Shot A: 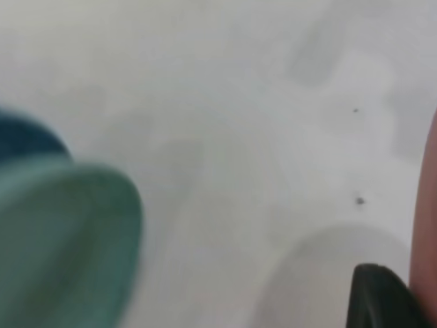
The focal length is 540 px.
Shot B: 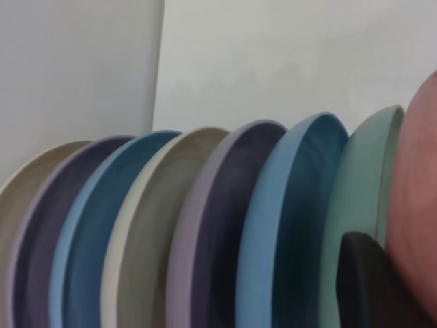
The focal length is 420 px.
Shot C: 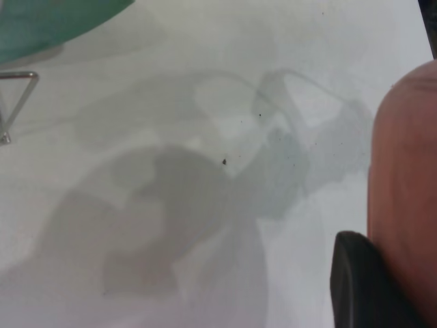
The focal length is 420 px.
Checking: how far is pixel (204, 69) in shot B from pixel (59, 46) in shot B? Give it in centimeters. 14.1
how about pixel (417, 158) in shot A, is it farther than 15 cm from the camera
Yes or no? yes
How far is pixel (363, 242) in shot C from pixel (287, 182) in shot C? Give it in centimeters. 26.7
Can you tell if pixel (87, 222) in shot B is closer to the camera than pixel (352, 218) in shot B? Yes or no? no
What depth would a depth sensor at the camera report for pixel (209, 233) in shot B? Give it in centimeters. 19.6
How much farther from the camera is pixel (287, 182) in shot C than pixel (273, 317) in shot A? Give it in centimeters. 6.6
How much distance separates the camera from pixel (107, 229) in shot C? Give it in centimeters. 26.7
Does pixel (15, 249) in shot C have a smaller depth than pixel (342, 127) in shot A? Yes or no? yes
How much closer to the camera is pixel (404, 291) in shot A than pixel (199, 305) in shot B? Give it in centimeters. 7.1
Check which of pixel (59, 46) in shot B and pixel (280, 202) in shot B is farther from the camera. pixel (59, 46) in shot B
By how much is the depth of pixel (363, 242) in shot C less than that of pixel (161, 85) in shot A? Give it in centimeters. 26.1
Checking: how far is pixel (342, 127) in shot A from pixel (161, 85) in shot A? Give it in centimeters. 12.8
